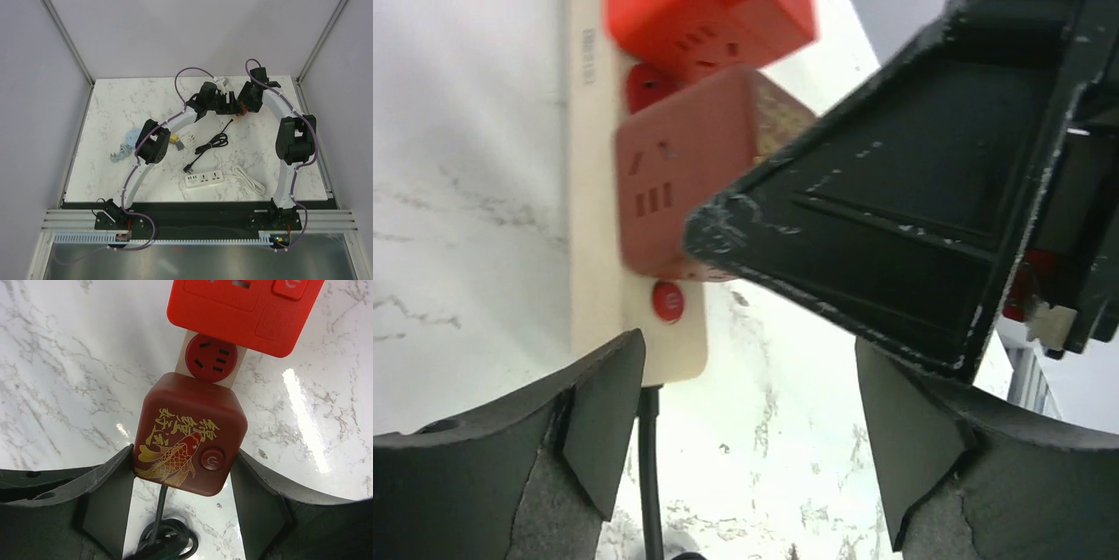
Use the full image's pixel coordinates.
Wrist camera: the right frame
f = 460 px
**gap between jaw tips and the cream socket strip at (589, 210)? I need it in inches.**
About 3.0 inches.

